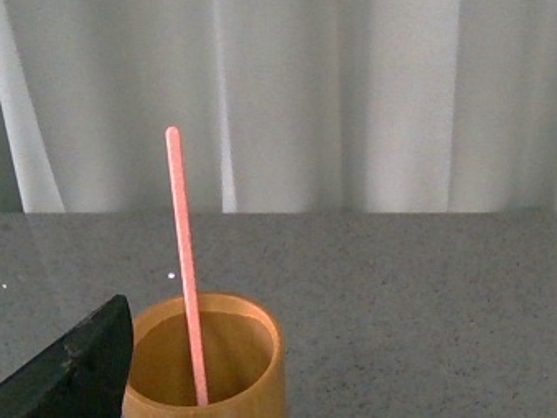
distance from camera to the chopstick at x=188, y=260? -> 0.349 meters.
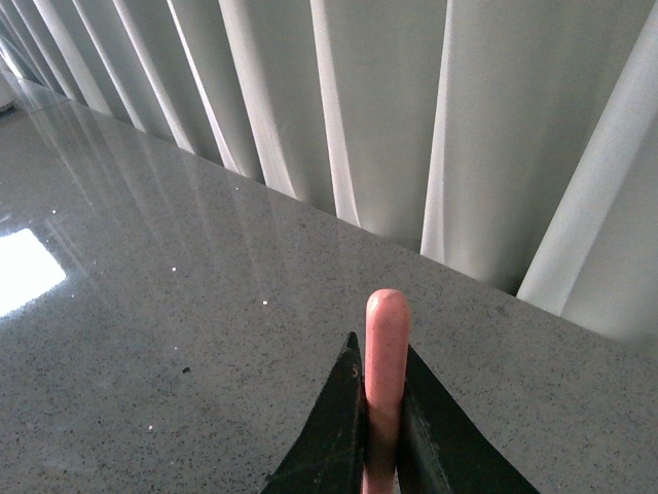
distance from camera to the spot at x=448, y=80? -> 0.329 meters.
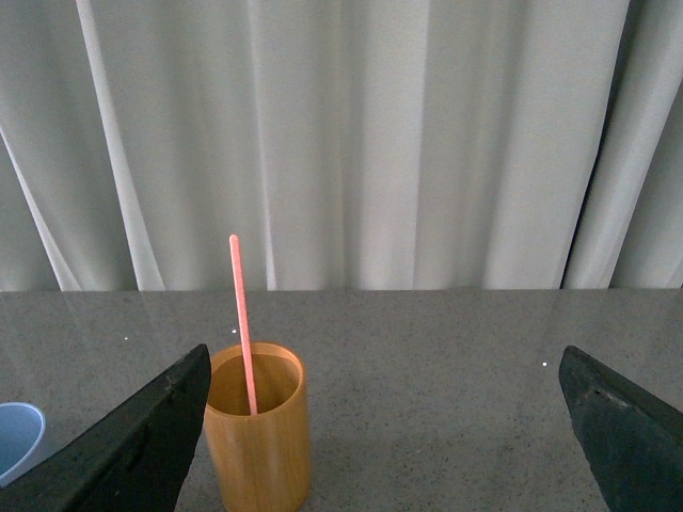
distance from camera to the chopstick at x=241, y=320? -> 0.343 meters.
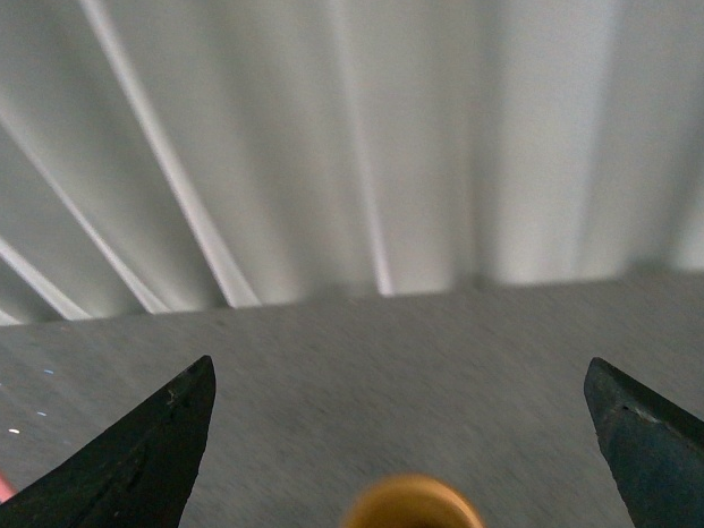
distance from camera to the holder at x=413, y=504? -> 0.273 meters.
